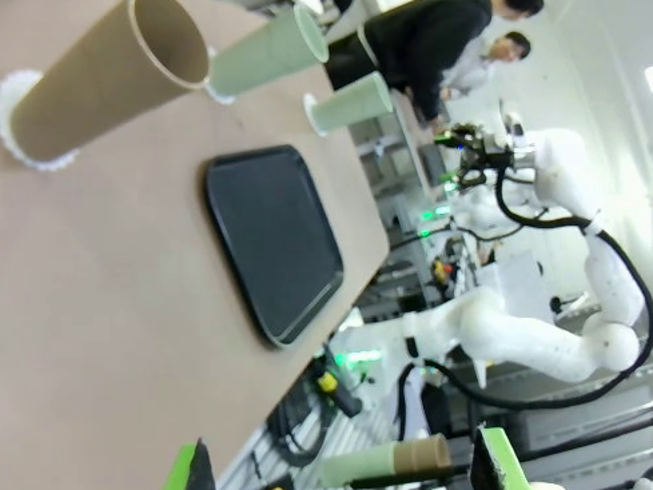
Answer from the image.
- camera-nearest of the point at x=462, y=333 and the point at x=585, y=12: the point at x=462, y=333
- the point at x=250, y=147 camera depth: 72.1 cm
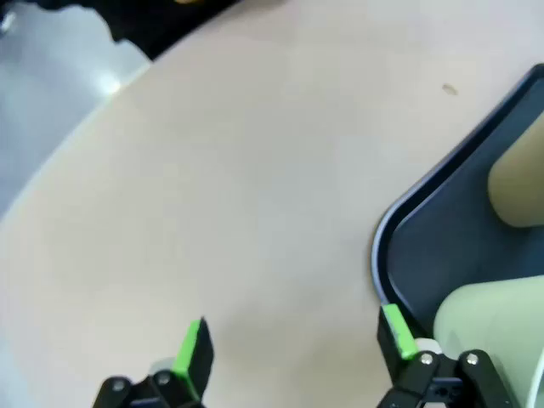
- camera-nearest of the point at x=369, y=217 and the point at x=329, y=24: the point at x=369, y=217
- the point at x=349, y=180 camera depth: 24.4 cm
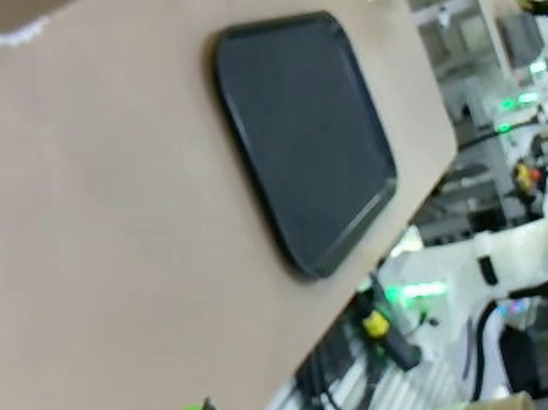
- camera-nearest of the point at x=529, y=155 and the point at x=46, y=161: the point at x=46, y=161
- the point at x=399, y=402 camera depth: 105.1 cm
